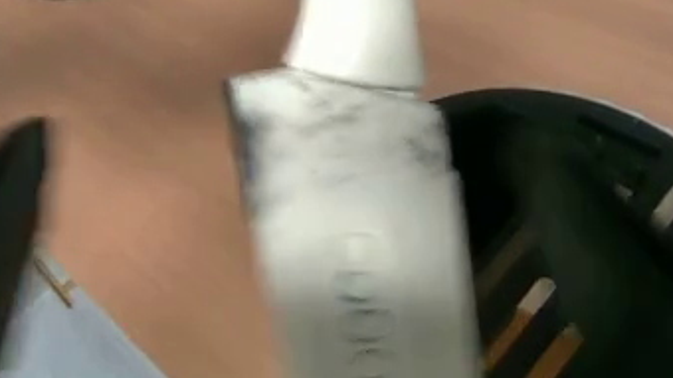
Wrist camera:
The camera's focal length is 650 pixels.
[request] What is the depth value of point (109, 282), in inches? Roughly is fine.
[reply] 18 inches
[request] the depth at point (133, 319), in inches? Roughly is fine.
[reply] 18 inches
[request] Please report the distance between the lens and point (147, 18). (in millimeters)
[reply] 676 millimeters
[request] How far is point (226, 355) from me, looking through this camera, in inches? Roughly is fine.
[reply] 17 inches
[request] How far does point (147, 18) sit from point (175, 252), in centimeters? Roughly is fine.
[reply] 32 centimeters
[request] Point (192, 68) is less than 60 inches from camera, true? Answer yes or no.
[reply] yes
